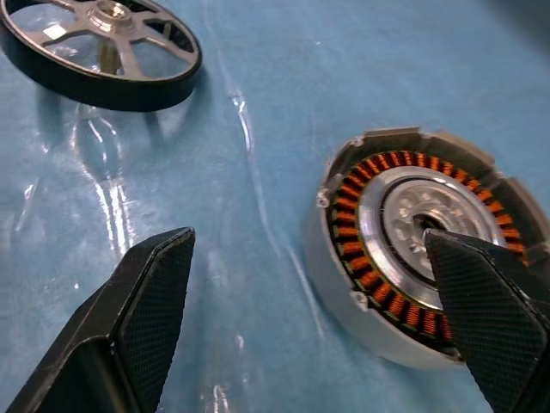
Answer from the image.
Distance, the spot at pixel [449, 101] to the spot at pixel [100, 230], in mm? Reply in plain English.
The distance is about 219 mm.
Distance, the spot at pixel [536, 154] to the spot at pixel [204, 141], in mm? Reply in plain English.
The distance is about 204 mm.
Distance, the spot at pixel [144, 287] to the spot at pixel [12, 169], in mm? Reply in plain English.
The distance is about 114 mm.
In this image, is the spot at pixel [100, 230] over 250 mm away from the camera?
no
